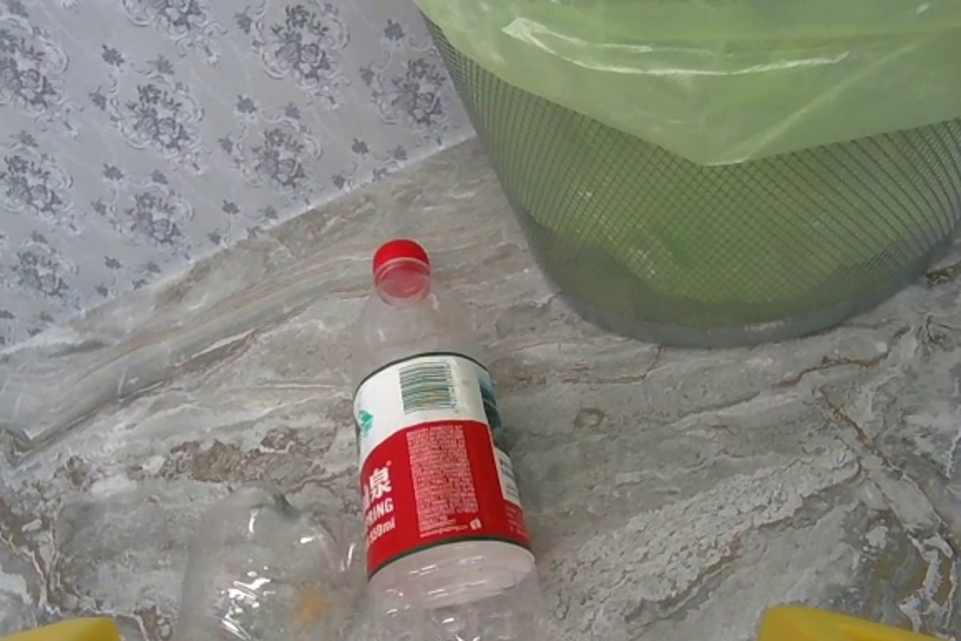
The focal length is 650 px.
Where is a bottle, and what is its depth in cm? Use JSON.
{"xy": [457, 605], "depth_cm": 23.3}
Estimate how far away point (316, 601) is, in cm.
30.3
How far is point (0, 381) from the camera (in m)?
0.531
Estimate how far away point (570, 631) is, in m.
0.253
